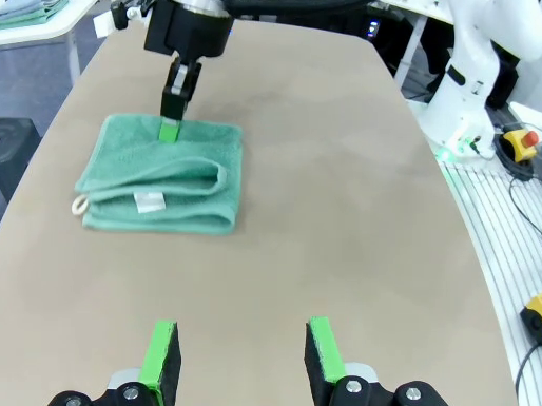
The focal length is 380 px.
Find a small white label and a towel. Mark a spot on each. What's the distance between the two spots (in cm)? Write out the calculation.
Small white label: pixel (151, 200), depth ≈ 41.9 cm
Towel: pixel (165, 178), depth ≈ 43.9 cm
Gap in the image plane ≈ 3.0 cm
Depth gap = 43.9 - 41.9 = 2.0 cm
Straight-line distance = sqrt(gap in the image plane^2 + depth gap^2) = sqrt(3.0^2 + 2.0^2) = 3.6 cm
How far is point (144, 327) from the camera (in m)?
0.34
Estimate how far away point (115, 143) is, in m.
0.46
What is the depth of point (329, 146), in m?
0.53
